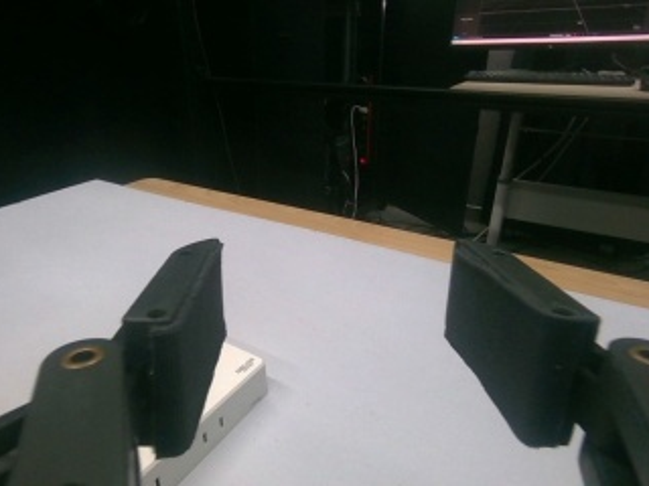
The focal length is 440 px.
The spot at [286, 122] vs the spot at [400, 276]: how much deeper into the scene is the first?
1.30 meters
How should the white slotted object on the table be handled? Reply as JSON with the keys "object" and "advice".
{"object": "white slotted object", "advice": "Grip it by its sides and keep metal and liquids away from the slots."}
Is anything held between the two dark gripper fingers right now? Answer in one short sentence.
No, the space between the fingers is open and nothing is being held.
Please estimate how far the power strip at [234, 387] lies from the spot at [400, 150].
2.16 meters
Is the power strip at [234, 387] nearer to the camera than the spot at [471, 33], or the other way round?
the power strip at [234, 387]
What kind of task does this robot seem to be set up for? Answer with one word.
Manipulation
